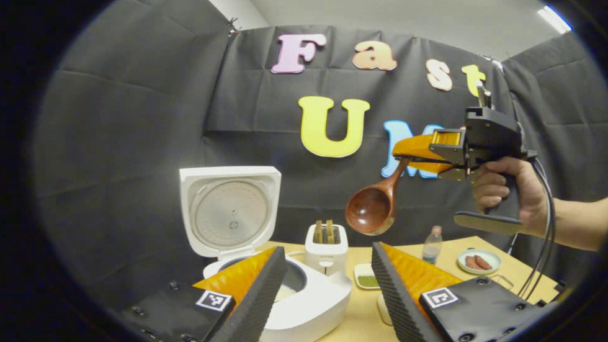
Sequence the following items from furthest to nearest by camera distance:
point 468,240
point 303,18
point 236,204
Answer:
1. point 303,18
2. point 468,240
3. point 236,204

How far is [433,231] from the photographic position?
1.828ft

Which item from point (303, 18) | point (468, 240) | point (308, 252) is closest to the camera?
point (308, 252)

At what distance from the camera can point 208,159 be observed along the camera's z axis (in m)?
0.970

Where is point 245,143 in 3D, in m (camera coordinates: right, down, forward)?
(-0.297, -0.158, 0.967)

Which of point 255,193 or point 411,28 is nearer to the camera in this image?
point 255,193

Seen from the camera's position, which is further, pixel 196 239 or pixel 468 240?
pixel 468 240

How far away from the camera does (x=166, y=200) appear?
715mm

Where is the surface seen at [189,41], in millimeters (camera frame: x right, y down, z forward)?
(-614, -729, 671)

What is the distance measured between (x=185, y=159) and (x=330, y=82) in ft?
2.849

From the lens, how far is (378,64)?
914mm

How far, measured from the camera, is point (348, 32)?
0.927 metres

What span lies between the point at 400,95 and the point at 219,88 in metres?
1.011

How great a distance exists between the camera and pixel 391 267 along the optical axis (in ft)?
0.331

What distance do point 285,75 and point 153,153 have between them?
80.4 centimetres

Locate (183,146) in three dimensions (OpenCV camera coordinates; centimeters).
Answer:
(-57.9, -12.4, 81.8)

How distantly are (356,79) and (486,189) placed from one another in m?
0.971

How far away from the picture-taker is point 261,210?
1.654ft

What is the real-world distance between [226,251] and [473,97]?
4.676ft

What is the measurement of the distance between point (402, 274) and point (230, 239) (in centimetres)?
45.0

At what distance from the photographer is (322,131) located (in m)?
0.953

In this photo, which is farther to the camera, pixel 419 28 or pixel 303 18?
pixel 303 18

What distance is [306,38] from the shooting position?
95.4 centimetres
